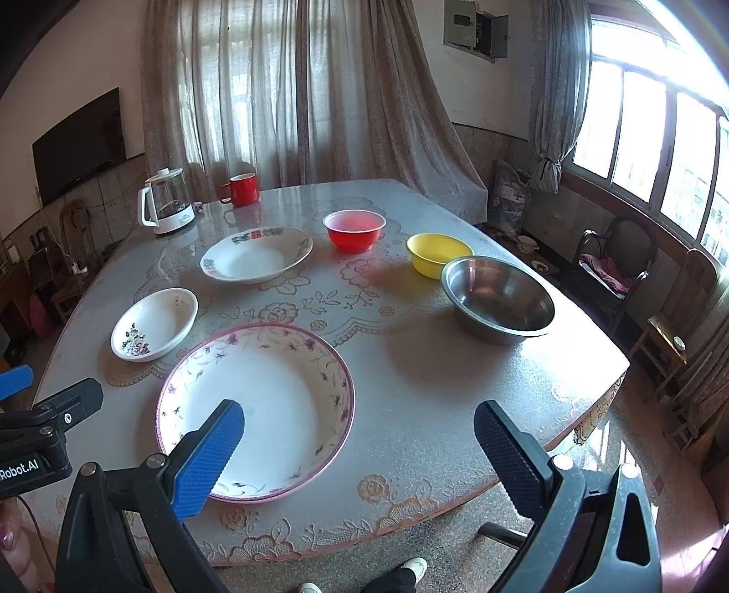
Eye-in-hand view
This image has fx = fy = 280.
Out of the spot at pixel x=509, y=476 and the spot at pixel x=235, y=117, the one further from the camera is the spot at pixel x=235, y=117.
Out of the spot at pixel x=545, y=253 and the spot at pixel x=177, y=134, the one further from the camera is the spot at pixel x=545, y=253.
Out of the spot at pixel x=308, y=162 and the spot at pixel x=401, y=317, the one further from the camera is the spot at pixel x=308, y=162.
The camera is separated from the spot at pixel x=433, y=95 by 1.45 metres.
